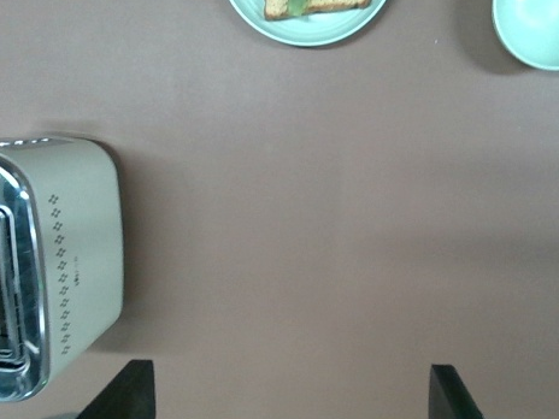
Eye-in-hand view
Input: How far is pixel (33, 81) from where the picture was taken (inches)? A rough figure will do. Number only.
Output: 23
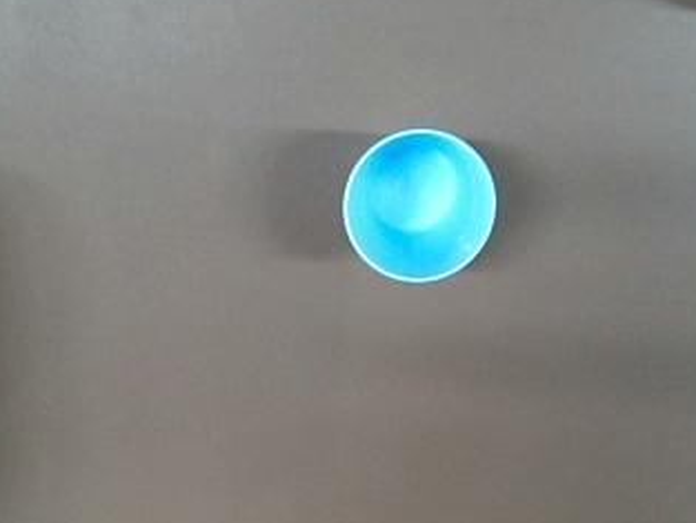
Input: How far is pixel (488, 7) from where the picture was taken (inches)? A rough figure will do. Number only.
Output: 20
